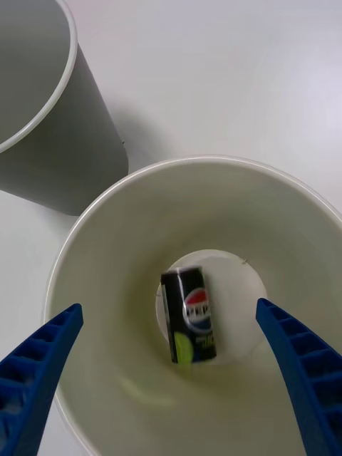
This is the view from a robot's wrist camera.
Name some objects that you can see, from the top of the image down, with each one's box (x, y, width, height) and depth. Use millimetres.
- white plastic cup: [0, 0, 128, 214]; 270 mm
- white plastic cup: [45, 157, 297, 299]; 217 mm
- black pepsi can: [161, 266, 56, 98]; 331 mm

